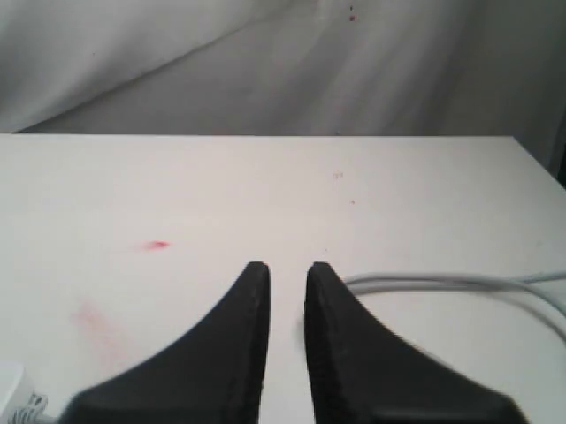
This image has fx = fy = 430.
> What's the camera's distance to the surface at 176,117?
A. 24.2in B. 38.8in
B.
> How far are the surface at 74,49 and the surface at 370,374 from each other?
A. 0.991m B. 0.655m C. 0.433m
A.
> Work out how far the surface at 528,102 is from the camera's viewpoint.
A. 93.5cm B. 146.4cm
A.
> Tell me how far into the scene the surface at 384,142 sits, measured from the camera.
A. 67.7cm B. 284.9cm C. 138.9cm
A.
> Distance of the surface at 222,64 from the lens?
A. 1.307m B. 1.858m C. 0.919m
C.
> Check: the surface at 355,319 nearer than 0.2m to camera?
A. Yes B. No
A.
